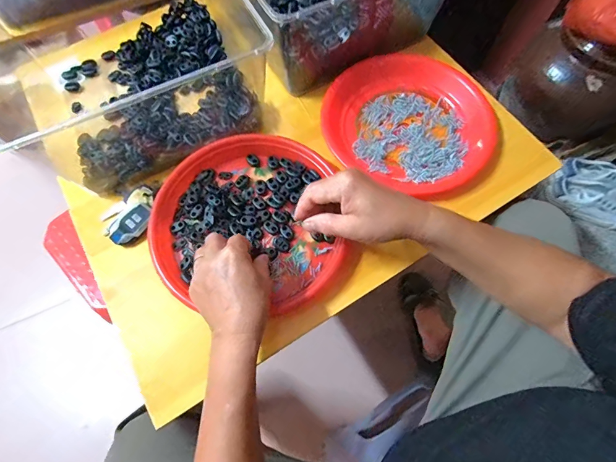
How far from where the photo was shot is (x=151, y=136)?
47.5 centimetres

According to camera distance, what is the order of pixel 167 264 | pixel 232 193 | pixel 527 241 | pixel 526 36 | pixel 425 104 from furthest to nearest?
1. pixel 526 36
2. pixel 425 104
3. pixel 232 193
4. pixel 167 264
5. pixel 527 241

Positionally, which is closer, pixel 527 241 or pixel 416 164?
pixel 527 241

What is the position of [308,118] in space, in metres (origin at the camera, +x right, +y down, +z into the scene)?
(0.000, -0.166, 0.515)

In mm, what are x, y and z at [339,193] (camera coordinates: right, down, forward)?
(30, -35, 323)

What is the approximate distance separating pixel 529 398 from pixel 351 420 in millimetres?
578

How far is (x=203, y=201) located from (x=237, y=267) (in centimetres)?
15.2

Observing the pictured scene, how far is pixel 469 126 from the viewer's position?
0.493 meters

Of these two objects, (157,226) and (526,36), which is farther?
(526,36)

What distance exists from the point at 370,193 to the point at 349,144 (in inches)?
7.14

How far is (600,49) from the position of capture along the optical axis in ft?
2.448

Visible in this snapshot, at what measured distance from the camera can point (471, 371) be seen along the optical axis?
42.0cm

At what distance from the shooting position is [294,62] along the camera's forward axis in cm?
48.5

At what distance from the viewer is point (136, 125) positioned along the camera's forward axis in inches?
19.01

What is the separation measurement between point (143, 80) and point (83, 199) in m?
0.198

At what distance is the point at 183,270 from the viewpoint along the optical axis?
1.349ft

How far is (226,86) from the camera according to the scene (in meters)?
0.515

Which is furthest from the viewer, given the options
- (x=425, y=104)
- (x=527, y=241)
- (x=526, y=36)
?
(x=526, y=36)

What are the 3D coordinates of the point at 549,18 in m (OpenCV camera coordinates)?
(0.569, -0.502, 0.820)

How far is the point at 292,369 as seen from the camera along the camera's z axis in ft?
2.708

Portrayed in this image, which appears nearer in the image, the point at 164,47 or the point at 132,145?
the point at 132,145

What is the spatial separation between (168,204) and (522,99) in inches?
36.90

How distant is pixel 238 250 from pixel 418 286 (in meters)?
0.576
